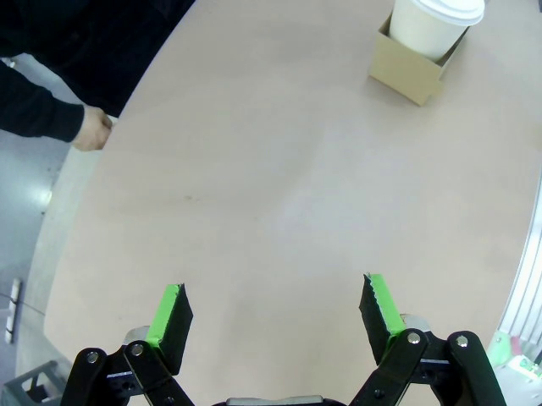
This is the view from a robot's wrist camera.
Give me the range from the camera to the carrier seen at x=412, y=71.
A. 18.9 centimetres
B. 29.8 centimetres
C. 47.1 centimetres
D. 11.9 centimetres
B
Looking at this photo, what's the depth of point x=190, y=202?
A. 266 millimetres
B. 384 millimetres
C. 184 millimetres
B
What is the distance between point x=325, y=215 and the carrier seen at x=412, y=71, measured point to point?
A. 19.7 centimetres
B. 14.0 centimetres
A
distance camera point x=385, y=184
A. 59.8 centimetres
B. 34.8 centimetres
B
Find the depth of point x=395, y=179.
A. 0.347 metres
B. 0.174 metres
A
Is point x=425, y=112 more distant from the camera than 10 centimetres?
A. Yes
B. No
A
